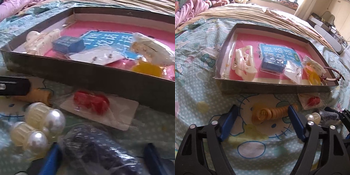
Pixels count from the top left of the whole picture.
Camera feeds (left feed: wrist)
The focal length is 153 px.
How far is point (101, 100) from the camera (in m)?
0.130
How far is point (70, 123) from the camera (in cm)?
13.9
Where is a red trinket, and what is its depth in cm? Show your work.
Position in the image: (94, 103)
Opposite edges: (73, 100), (109, 106)
Size in pixels = sqrt((109 - 73)^2 + (106 - 100)^2) = 36 px
True size ≈ 3.3 cm
Distance = focal length * true size / size in pixels = 153 * 3.3 / 36 = 14.0 cm
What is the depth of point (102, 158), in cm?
9.2
